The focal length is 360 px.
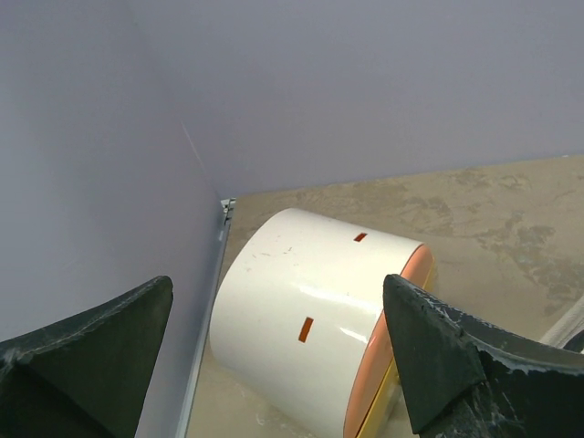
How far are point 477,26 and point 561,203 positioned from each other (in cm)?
34.6

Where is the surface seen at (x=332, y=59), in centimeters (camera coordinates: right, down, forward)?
(6.1, -27.3, 59.5)

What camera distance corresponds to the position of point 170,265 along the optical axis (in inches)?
23.60

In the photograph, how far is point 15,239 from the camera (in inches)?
13.26

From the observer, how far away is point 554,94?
2.039ft

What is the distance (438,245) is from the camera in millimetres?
631

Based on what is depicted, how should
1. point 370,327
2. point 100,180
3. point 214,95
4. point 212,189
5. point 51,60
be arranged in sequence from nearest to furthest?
1. point 370,327
2. point 51,60
3. point 100,180
4. point 214,95
5. point 212,189

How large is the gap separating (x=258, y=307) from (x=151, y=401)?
0.289 metres

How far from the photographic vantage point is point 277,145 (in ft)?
2.391

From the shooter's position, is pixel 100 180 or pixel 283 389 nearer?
pixel 283 389

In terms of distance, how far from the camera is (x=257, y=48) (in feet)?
1.927

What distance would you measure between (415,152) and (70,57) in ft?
1.978

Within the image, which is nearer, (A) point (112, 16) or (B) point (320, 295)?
(B) point (320, 295)

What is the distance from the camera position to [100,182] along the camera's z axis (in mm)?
457

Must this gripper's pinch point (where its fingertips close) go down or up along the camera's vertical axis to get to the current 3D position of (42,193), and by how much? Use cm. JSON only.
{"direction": "up", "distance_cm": 5.5}

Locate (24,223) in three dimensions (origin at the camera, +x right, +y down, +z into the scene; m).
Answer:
(-0.270, 0.001, 0.347)

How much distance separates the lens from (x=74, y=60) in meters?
0.432

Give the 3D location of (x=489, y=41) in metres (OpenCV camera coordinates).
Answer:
(0.309, -0.289, 0.562)

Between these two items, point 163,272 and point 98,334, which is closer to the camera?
point 98,334

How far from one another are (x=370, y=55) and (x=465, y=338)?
59.7 cm

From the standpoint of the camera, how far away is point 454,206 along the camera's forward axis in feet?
2.231

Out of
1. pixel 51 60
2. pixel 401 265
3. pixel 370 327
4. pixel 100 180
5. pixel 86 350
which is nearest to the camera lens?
pixel 86 350

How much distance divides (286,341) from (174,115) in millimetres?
513

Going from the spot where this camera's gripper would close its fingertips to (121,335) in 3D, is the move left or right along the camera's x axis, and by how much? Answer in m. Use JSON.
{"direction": "left", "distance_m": 0.043}

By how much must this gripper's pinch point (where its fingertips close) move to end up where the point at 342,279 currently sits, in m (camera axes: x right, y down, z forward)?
(0.051, 0.029, 0.182)

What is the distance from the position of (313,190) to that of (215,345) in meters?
0.479

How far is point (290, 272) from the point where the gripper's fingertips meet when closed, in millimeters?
203
